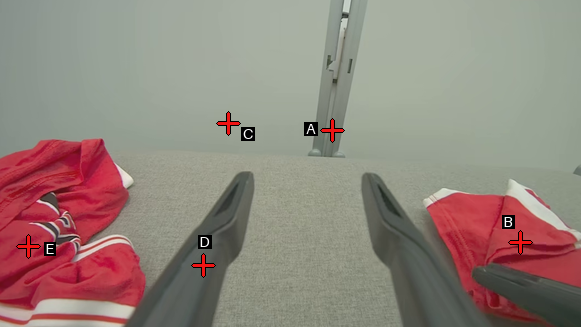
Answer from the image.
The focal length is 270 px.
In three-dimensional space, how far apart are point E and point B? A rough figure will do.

0.39 m

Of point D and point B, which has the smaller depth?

Point D

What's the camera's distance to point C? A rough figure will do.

0.74 m

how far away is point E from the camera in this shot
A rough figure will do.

0.20 m

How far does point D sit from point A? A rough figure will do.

0.72 m

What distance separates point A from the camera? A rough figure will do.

0.77 m

